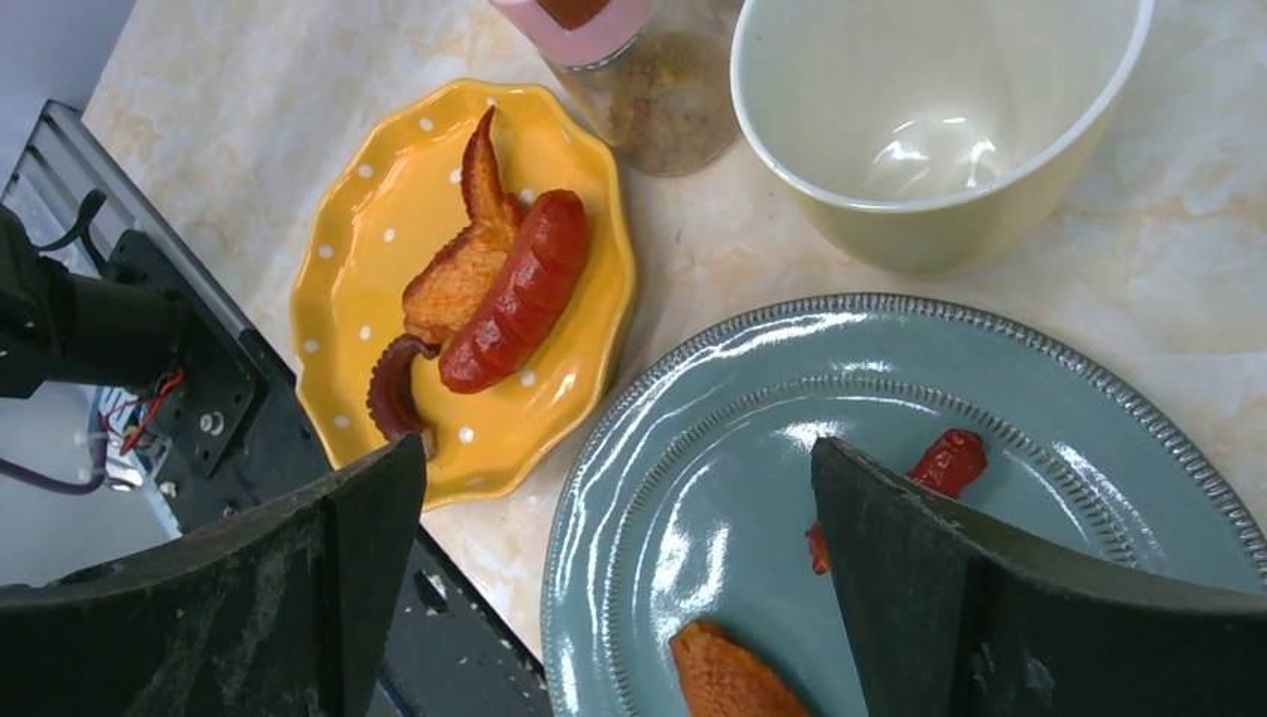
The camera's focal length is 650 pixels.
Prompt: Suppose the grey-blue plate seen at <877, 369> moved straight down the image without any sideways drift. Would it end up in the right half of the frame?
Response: Yes

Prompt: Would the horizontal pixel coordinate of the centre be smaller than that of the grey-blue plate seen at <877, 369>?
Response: Yes

